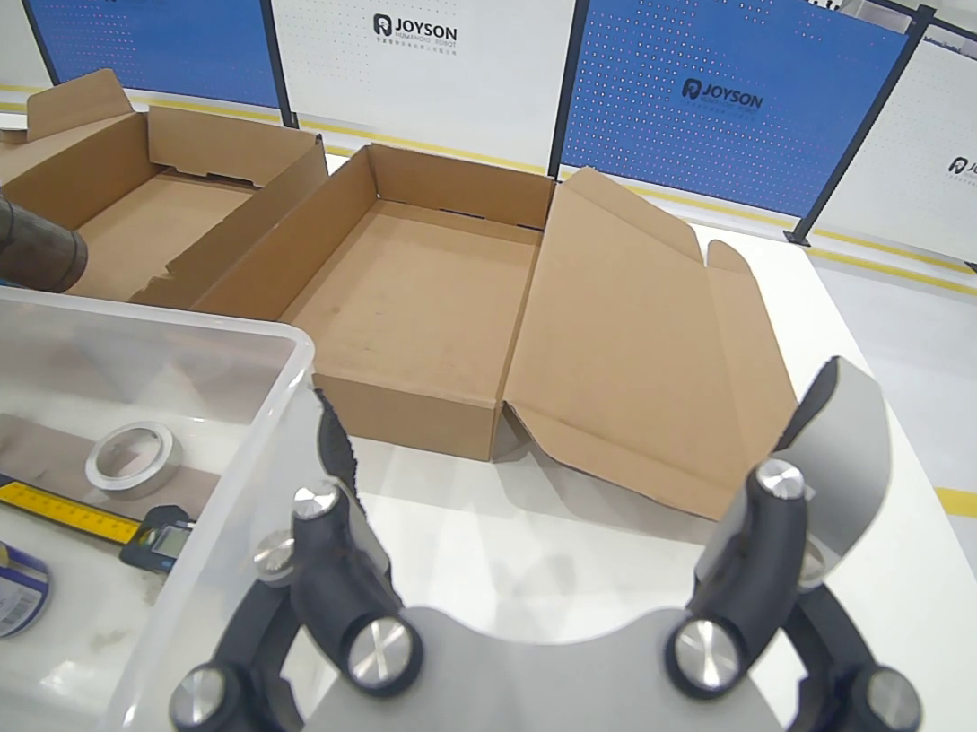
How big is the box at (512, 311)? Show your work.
Real span ≈ 48.3 cm
Edge pixels: (250, 250), (787, 375)
Apparent span = √((787 − 250)² + (375 − 250)²) = 551 px
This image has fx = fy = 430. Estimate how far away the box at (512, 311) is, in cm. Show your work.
Depth = focal length × real span / apparent span = 430 × 48.3 / 551 = 37.7 cm
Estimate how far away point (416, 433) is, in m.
0.292
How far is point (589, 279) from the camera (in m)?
0.381
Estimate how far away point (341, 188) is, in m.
0.425
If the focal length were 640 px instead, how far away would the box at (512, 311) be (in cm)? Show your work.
Depth = focal length × real span / apparent span = 640 × 48.3 / 551 = 56.1 cm
